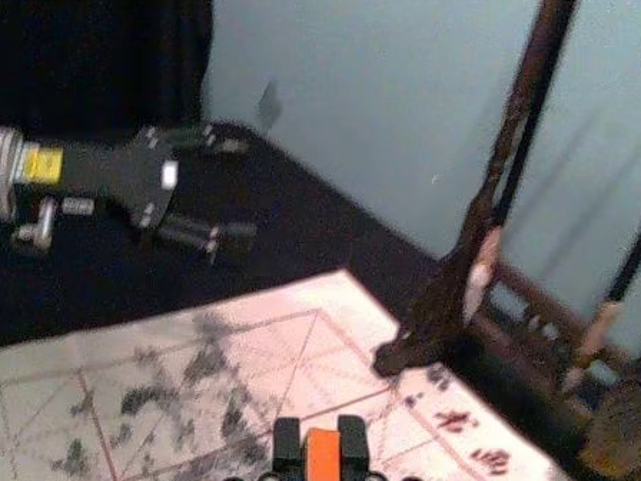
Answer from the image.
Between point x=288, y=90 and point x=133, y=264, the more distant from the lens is point x=288, y=90.
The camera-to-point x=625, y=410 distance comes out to 270 mm.
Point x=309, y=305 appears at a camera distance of 479 mm.
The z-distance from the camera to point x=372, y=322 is 469 mm.
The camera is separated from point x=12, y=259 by 477 mm.
